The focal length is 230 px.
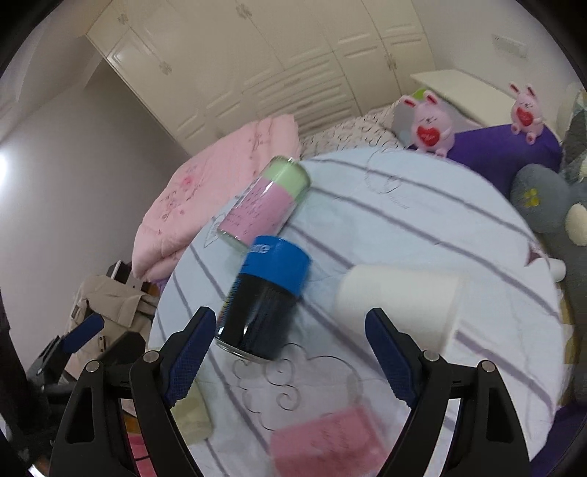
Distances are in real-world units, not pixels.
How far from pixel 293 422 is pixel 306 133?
6.511 feet

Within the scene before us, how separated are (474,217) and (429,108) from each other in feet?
1.132

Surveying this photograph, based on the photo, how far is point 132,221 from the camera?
225.5 cm

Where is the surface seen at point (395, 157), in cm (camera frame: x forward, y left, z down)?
(27.3, -14.9, -13.2)

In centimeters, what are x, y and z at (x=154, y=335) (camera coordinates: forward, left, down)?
(31.6, 22.9, 14.2)

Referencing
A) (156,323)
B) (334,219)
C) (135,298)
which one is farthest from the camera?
(135,298)

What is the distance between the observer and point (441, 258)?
0.575 ft

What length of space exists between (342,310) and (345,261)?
0.266 feet

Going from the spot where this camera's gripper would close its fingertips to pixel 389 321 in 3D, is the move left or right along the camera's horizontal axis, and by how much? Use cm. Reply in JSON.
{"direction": "right", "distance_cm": 4.6}

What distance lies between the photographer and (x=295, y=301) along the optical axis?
209mm

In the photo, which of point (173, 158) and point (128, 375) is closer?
point (128, 375)

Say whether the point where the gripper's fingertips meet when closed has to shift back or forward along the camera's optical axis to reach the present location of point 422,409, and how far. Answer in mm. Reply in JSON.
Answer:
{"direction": "back", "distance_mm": 83}

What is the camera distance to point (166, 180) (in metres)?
2.800

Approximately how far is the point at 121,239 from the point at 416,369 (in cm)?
284.0

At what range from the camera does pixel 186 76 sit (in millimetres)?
1295

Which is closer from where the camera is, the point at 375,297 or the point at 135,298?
the point at 375,297

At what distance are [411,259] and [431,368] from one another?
0.149 m

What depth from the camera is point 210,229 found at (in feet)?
1.313

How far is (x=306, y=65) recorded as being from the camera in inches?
49.69

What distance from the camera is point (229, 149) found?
3.815 feet

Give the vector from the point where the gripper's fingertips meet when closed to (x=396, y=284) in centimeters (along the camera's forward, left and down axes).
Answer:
(0.2, -6.7, -1.6)

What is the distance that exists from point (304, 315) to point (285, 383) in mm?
70

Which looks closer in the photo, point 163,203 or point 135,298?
point 135,298

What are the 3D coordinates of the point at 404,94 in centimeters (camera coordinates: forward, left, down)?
(133.4, -93.9, -128.7)

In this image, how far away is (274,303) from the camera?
0.190m

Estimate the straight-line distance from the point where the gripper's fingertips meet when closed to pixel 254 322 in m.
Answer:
0.062

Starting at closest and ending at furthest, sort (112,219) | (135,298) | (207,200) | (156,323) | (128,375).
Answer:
(128,375) < (156,323) < (135,298) < (207,200) < (112,219)
